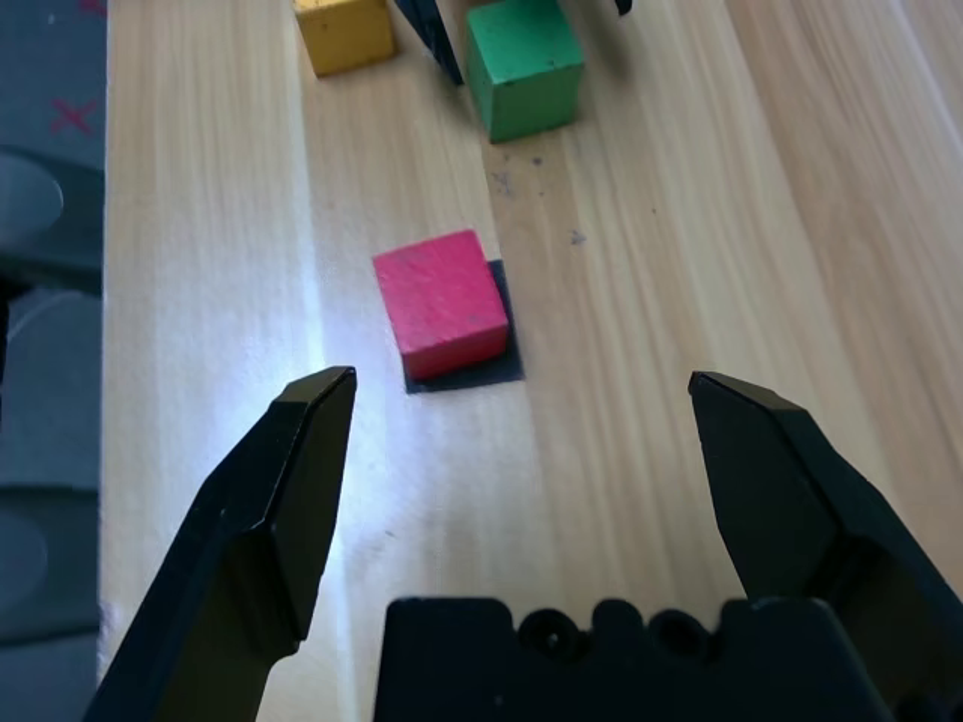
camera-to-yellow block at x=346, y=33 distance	27.6 centimeters
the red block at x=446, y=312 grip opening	4.1 centimeters
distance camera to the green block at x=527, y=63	25.2 centimeters
